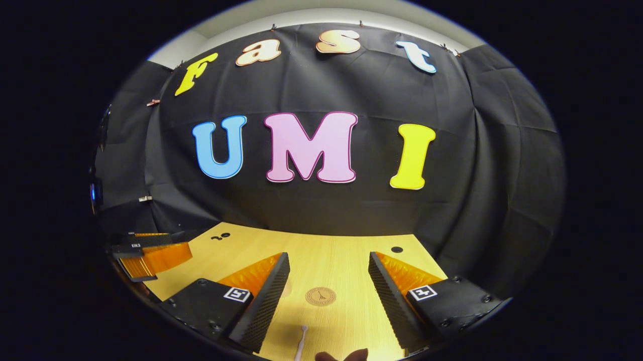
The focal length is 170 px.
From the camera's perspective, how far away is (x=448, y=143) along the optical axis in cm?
54.6

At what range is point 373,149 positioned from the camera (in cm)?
59.7

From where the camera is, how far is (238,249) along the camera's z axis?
1.994ft

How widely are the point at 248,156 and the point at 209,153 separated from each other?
228 millimetres

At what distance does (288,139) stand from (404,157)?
474 mm

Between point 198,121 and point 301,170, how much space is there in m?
0.615

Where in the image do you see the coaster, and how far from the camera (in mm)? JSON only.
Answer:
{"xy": [321, 296], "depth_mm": 365}

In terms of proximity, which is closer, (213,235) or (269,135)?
(269,135)

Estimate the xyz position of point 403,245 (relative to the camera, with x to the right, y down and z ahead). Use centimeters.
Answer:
(35.9, 30.9, 61.2)

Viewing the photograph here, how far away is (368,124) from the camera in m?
0.563

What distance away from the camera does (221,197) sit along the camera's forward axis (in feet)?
2.374

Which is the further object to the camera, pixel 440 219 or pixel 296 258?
pixel 440 219

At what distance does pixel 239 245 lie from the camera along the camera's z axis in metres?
0.643

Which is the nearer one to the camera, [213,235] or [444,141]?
[444,141]

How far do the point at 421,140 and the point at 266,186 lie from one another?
699 millimetres

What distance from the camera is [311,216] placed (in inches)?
28.58

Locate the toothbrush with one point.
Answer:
(300,347)

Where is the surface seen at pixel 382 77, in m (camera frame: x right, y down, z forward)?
(0.241, -0.498, 0.485)

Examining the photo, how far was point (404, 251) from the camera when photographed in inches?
22.21
